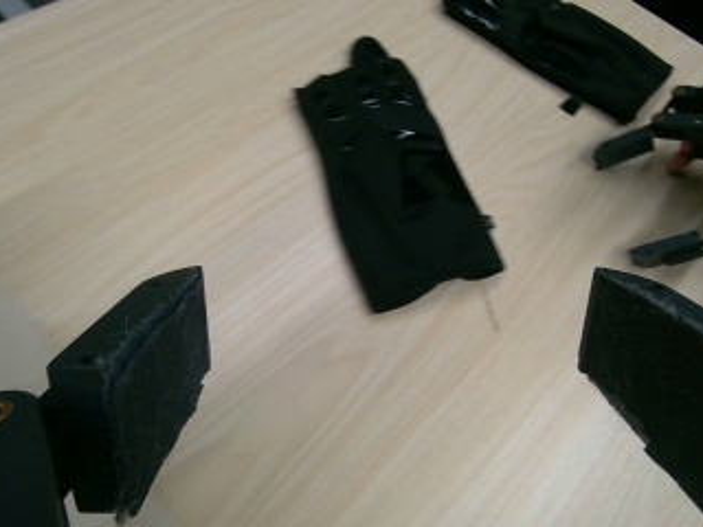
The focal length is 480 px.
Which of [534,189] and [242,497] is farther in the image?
[534,189]

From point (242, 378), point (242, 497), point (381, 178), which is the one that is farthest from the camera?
point (381, 178)

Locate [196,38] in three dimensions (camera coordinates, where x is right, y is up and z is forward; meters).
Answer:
(-0.121, 0.176, 0.371)

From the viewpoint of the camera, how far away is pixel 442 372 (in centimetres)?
27.4

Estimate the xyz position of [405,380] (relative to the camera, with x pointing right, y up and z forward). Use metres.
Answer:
(0.030, -0.066, 0.269)

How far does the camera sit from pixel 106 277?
0.276 m

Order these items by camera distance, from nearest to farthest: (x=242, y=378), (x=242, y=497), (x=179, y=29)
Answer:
(x=242, y=497), (x=242, y=378), (x=179, y=29)

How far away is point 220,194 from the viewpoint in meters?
0.310

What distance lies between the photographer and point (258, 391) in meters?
0.257

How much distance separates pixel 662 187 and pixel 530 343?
0.596ft

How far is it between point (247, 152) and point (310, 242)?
82 millimetres

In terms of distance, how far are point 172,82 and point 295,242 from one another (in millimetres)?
161

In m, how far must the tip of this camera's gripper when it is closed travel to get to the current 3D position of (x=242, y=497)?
0.175

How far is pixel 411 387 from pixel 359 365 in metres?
0.032

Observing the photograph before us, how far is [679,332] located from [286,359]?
21.8 cm

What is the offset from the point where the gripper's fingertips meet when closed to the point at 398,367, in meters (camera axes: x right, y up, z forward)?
(0.017, -0.052, 0.158)

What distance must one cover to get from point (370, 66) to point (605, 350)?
32.4 centimetres

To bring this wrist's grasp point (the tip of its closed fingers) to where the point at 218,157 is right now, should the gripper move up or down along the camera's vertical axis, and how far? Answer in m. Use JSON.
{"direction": "up", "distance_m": 0.080}

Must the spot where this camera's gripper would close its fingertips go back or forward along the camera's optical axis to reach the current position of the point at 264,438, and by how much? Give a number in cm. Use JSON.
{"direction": "forward", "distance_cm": 13.4}

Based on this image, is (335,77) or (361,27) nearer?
(335,77)

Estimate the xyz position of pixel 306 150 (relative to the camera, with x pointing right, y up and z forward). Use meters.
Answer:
(-0.031, 0.079, 0.334)

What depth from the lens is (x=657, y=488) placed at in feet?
0.853

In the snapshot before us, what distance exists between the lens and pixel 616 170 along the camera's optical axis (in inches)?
14.29

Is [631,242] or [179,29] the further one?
[179,29]

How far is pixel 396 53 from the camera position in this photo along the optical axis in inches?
15.46

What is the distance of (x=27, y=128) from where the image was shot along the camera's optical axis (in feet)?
1.033

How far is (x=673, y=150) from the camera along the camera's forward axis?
0.379 metres
